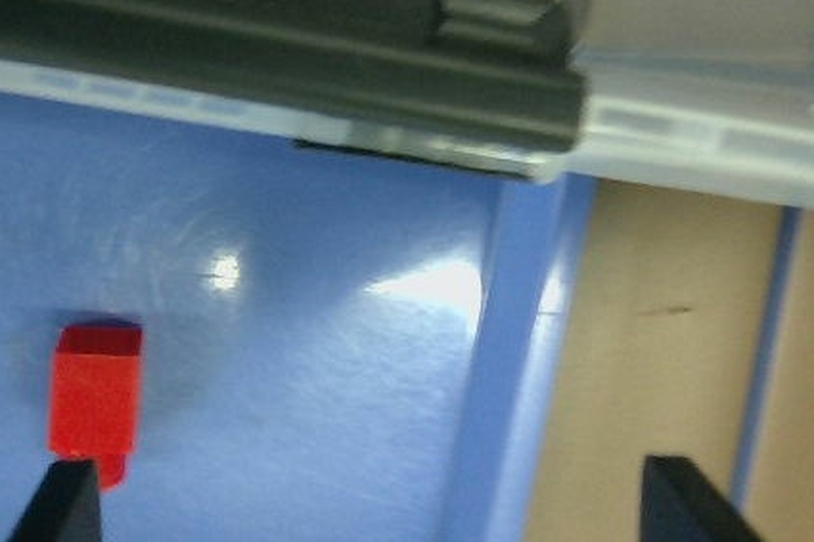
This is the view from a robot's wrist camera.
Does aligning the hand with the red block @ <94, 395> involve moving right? no
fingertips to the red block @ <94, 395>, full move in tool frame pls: 3.5 inches left; 1.9 inches down; 6.2 inches forward
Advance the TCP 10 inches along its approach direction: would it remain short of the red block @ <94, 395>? no
